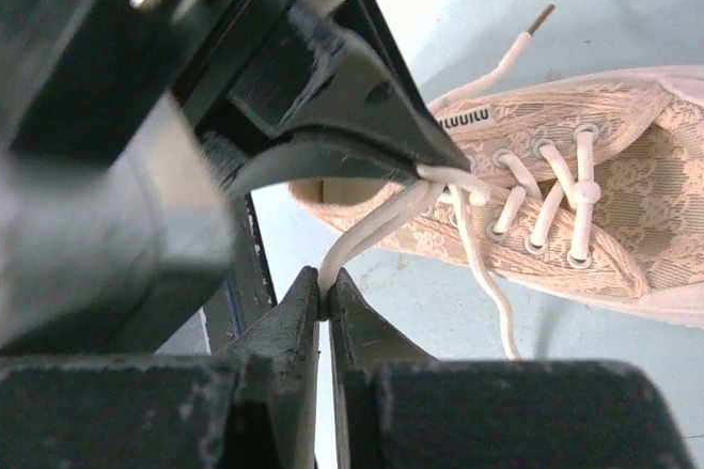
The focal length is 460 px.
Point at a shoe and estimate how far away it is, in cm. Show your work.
Pixel: (640, 239)
Edges: (603, 73), (603, 307)
Size in the image = 307 - 73 = 234 px
Physical size ≈ 9.0 cm
Distance = focal length * physical size / size in the image = 460 * 9.0 / 234 = 17.7 cm
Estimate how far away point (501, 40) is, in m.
0.248
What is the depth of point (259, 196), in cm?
42.0
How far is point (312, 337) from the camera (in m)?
0.091
